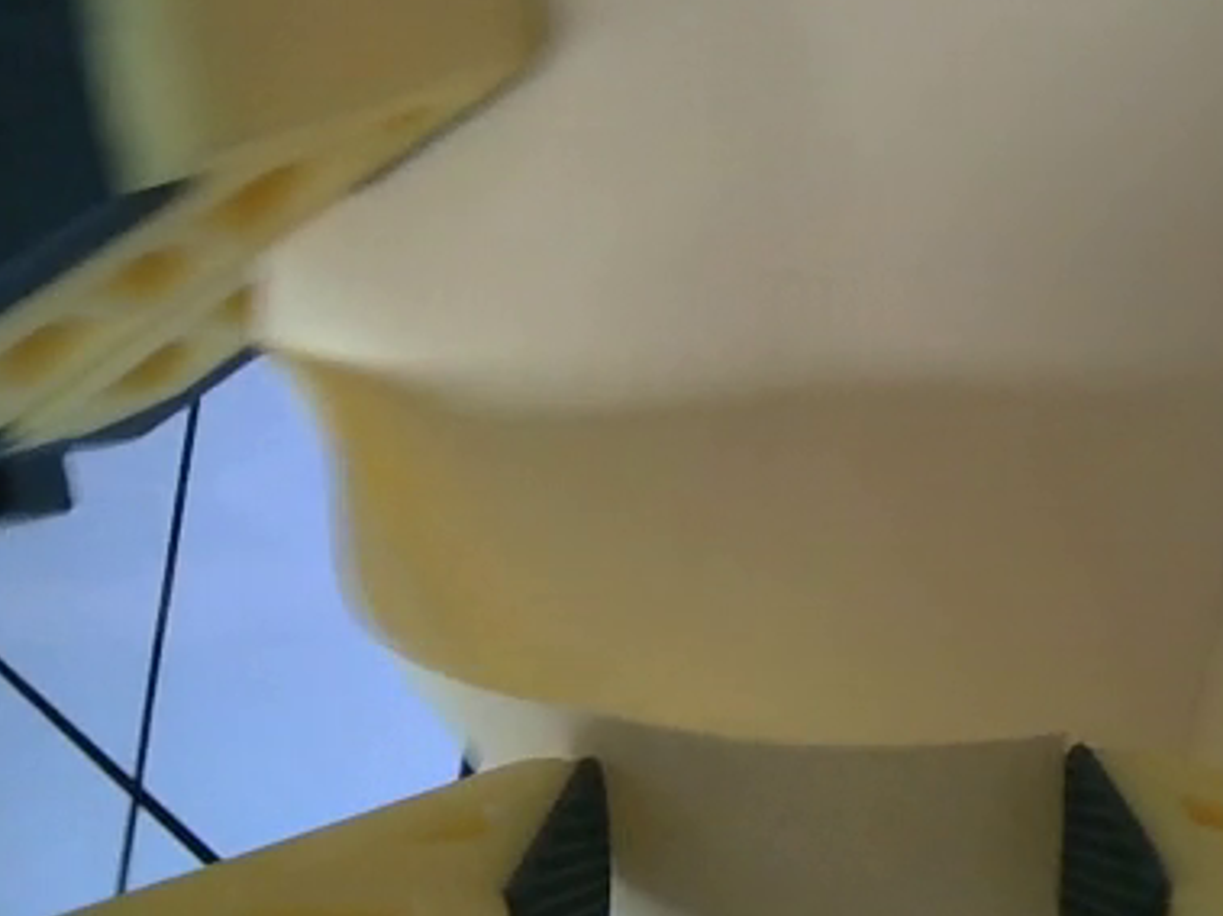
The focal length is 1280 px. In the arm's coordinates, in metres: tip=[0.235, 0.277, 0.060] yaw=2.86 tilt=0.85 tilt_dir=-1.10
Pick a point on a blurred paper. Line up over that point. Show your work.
Blurred paper: pixel (872, 43)
Where the gripper would land: (967, 773)
Offset right in the picture: about -0.011 m
Offset up in the picture: about 0.068 m
Picture right, in the arm's axes = (cos(yaw), sin(yaw)) = (cos(2.86), sin(2.86)) = (-0.961, 0.278)
Picture up, in the arm's axes = (-sin(yaw), cos(yaw)) = (-0.278, -0.961)
Move = offset right * picture right + offset up * picture up = -0.011 * (-0.961, 0.278) + 0.068 * (-0.278, -0.961) = (-0.008, -0.068) m
Target = tip + move = (0.235, 0.277) + (-0.008, -0.068) = (0.227, 0.209) m
Distance to move = sqrt((-0.008)^2 + (-0.068)^2) = 0.068 m
Lined up before moving (within 0.02 m)? 0.068 >= 0.02, so no
